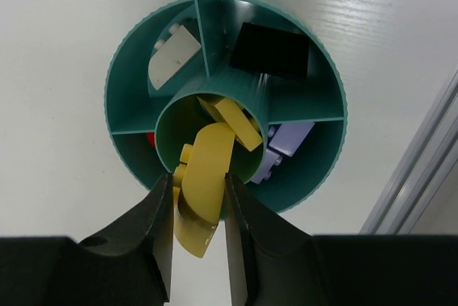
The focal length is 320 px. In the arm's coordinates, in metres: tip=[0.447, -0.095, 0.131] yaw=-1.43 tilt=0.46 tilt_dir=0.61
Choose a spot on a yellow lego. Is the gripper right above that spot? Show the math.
Yellow lego: at (204, 179)
Going straight down, the gripper lands at: (201, 178)
Offset right in the picture ≈ 0.002 m
Offset up in the picture ≈ -0.001 m
Picture right, in the arm's axes = (cos(yaw), sin(yaw)) = (cos(-1.43), sin(-1.43)) = (0.140, -0.990)
Picture up, in the arm's axes = (-sin(yaw), cos(yaw)) = (0.990, 0.140)
Move = offset right × picture right + offset up × picture up = 0.002 × (0.140, -0.990) + (-0.001) × (0.990, 0.140) = (-0.001, -0.002) m
New position = tip + move = (0.447, -0.095) + (-0.001, -0.002) = (0.446, -0.097) m
Length of the move = √((-0.001)² + (-0.002)²) = 0.002 m
Lined up (within 0.02 m)? 0.002 < 0.02, so yes
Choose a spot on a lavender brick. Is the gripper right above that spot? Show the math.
Lavender brick: at (285, 145)
Going straight down, the gripper lands at: (201, 178)
Offset right in the picture ≈ 0.042 m
Offset up in the picture ≈ -0.020 m, ignoring height (the point only appears above the landing spot because of the viewpoint)
Picture right, in the arm's axes = (cos(yaw), sin(yaw)) = (cos(-1.43), sin(-1.43)) = (0.140, -0.990)
Picture up, in the arm's axes = (-sin(yaw), cos(yaw)) = (0.990, 0.140)
Move = offset right × picture right + offset up × picture up = 0.042 × (0.140, -0.990) + (-0.020) × (0.990, 0.140) = (-0.014, -0.044) m
New position = tip + move = (0.447, -0.095) + (-0.014, -0.044) = (0.433, -0.139) m
Length of the move = √((-0.014)² + (-0.044)²) = 0.046 m
Lined up (within 0.02 m)? 0.046 ≥ 0.02, so no
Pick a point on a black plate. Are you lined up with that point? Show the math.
Black plate: at (270, 51)
Going straight down, the gripper lands at: (201, 178)
Offset right in the picture ≈ 0.026 m
Offset up in the picture ≈ 0.044 m
Picture right, in the arm's axes = (cos(yaw), sin(yaw)) = (cos(-1.43), sin(-1.43)) = (0.140, -0.990)
Picture up, in the arm's axes = (-sin(yaw), cos(yaw)) = (0.990, 0.140)
Move = offset right × picture right + offset up × picture up = 0.026 × (0.140, -0.990) + 0.044 × (0.990, 0.140) = (0.047, -0.020) m
New position = tip + move = (0.447, -0.095) + (0.047, -0.020) = (0.494, -0.115) m
Length of the move = √(0.047² + (-0.020)²) = 0.051 m
Lined up (within 0.02 m)? 0.051 ≥ 0.02, so no
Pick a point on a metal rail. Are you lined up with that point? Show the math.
Metal rail: at (418, 179)
Going straight down, the gripper lands at: (201, 178)
Offset right in the picture ≈ 0.176 m
Offset up in the picture ≈ -0.086 m
Picture right, in the arm's axes = (cos(yaw), sin(yaw)) = (cos(-1.43), sin(-1.43)) = (0.140, -0.990)
Picture up, in the arm's axes = (-sin(yaw), cos(yaw)) = (0.990, 0.140)
Move = offset right × picture right + offset up × picture up = 0.176 × (0.140, -0.990) + (-0.086) × (0.990, 0.140) = (-0.060, -0.186) m
New position = tip + move = (0.447, -0.095) + (-0.060, -0.186) = (0.387, -0.281) m
Length of the move = √((-0.060)² + (-0.186)²) = 0.195 m
Lined up (within 0.02 m)? 0.195 ≥ 0.02, so no
